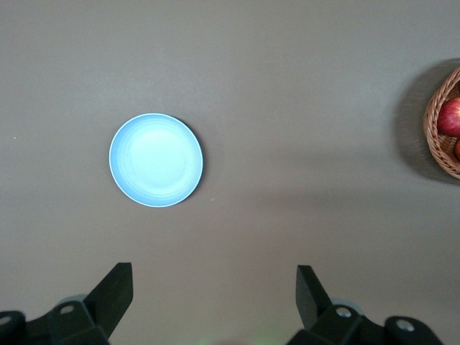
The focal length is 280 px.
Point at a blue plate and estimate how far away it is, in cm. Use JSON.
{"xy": [156, 160], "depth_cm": 60.2}
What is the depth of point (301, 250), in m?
0.636
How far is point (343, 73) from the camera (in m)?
0.564
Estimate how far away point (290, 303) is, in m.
0.662
